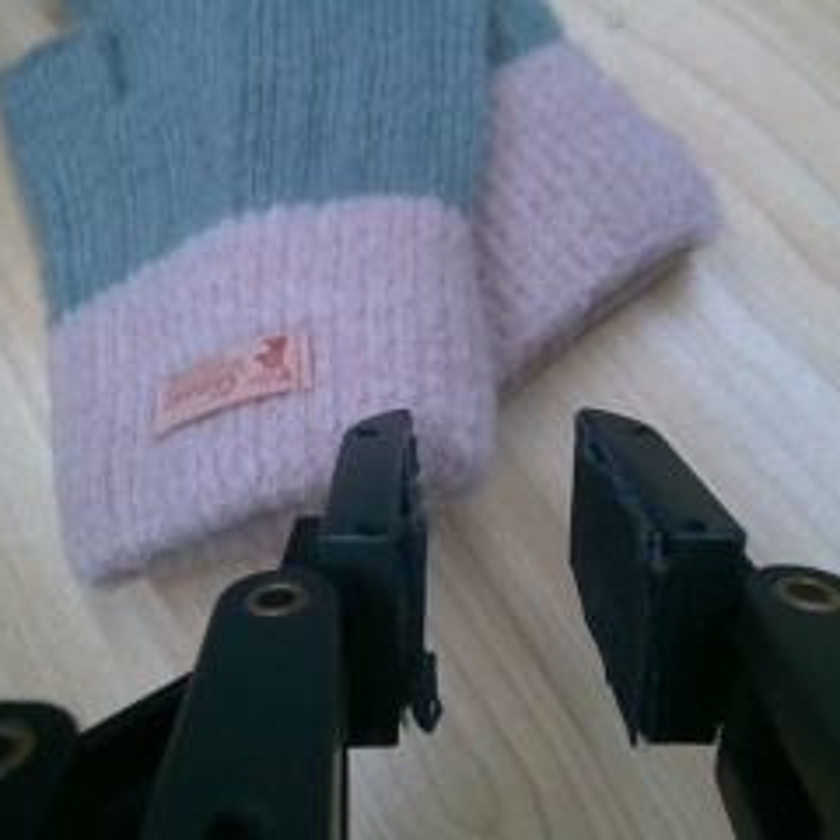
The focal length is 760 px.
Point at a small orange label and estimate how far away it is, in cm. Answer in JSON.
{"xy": [236, 383], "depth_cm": 13.4}
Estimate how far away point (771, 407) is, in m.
0.14
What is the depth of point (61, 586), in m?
0.15
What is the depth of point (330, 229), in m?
0.14
